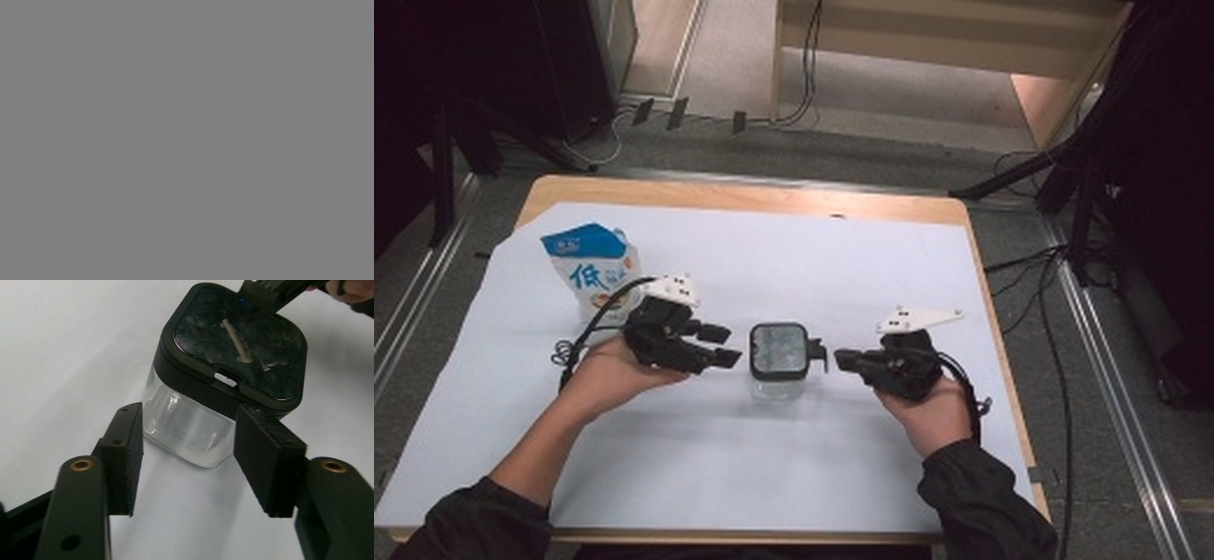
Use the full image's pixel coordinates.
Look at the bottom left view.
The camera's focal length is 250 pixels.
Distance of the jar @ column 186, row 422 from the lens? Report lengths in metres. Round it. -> 0.15 metres
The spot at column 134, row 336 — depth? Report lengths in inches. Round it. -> 9 inches
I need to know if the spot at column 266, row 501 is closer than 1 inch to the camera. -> nope
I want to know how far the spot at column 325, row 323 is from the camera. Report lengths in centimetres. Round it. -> 35 centimetres
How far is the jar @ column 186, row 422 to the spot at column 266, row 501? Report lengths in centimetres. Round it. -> 8 centimetres
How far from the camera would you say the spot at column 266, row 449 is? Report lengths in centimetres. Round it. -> 8 centimetres
